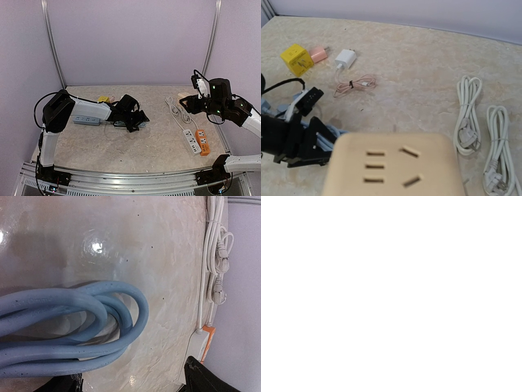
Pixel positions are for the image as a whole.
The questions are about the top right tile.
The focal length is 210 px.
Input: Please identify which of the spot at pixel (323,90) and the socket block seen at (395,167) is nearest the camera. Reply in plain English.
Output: Between the spot at pixel (323,90) and the socket block seen at (395,167), the one more in the foreground is the socket block seen at (395,167).
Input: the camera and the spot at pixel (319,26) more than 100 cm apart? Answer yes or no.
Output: No
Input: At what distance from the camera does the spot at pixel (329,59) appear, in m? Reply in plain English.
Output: The spot at pixel (329,59) is at a depth of 0.567 m.
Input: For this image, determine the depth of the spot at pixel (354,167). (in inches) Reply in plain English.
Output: In this image, the depth of the spot at pixel (354,167) is roughly 3.0 in.
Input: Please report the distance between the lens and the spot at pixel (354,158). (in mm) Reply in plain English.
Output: Seen from the camera, the spot at pixel (354,158) lies at a depth of 79 mm.
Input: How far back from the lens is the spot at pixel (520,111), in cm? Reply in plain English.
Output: The range from the camera to the spot at pixel (520,111) is 39.1 cm.
